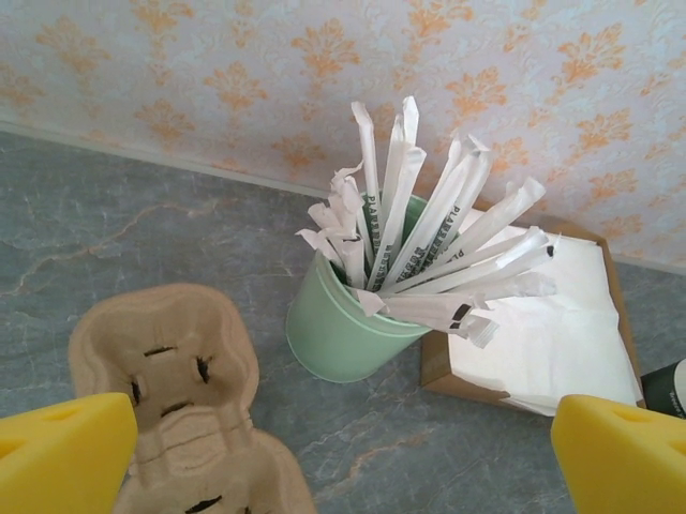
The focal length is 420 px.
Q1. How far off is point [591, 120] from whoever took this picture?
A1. 0.410 m

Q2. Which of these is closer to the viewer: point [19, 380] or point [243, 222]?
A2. Point [19, 380]

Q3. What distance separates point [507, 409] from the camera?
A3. 0.421 m

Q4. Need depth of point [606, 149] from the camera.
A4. 0.439 m

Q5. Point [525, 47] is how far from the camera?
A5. 0.351 m

